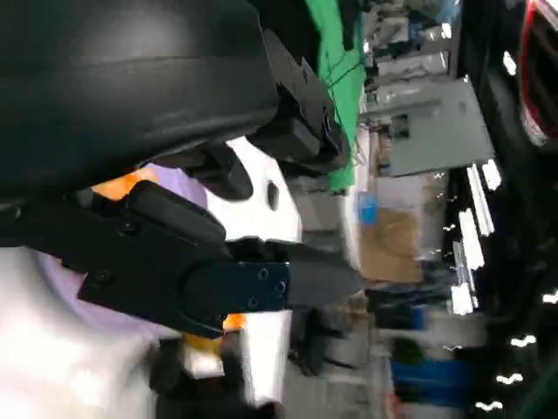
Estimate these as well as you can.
Question: As seen in the photo, which lies farther from the camera: pixel <191, 190> or pixel <356, 197>?
Options: pixel <356, 197> | pixel <191, 190>
Answer: pixel <356, 197>

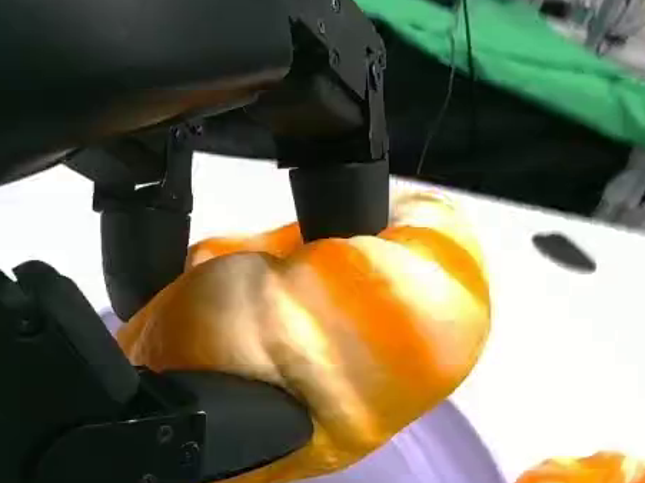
Question: As seen in the photo, which lies farther from the camera: pixel <501, 477> or pixel <421, 145>?
Options: pixel <421, 145> | pixel <501, 477>
Answer: pixel <421, 145>

